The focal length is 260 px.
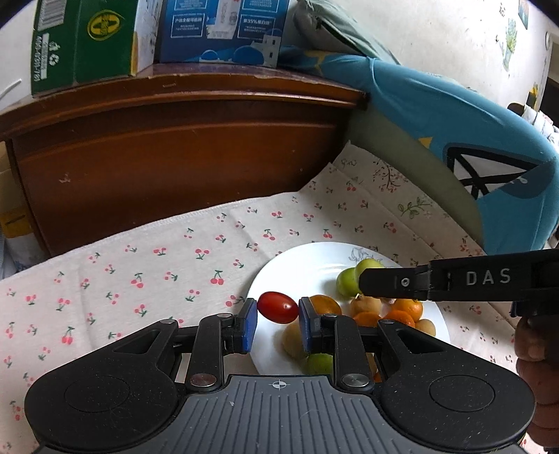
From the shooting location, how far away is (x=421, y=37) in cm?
67.8

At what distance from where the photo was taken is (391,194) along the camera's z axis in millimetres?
310

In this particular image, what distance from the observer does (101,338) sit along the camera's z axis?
16.5cm

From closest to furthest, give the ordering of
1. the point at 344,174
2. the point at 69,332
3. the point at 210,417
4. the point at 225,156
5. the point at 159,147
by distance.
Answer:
1. the point at 210,417
2. the point at 69,332
3. the point at 159,147
4. the point at 225,156
5. the point at 344,174

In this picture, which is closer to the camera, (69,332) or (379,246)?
(69,332)

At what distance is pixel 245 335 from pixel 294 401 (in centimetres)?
5.3

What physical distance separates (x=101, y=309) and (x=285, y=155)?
0.289 meters

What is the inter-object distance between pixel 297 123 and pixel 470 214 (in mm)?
241

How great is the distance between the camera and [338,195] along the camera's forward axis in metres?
0.358

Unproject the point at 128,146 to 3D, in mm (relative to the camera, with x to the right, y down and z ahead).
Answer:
(-161, -101, 231)

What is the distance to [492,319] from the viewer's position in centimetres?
22.8

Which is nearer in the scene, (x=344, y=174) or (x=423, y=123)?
(x=423, y=123)

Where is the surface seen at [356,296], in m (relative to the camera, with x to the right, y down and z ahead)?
(0.070, 0.051, 0.230)

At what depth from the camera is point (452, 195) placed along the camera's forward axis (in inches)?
9.85

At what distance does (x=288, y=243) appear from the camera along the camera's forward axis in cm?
29.7

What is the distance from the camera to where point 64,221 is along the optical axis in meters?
0.236

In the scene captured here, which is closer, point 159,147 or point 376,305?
point 376,305

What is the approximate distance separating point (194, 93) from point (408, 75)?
10.46 inches

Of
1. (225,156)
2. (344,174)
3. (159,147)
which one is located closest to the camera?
(159,147)

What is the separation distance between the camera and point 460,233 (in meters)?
0.246

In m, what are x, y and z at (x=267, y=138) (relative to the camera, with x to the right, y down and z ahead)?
(-0.017, -0.130, 0.312)

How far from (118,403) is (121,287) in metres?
0.191

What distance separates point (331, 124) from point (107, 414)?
1.261 feet
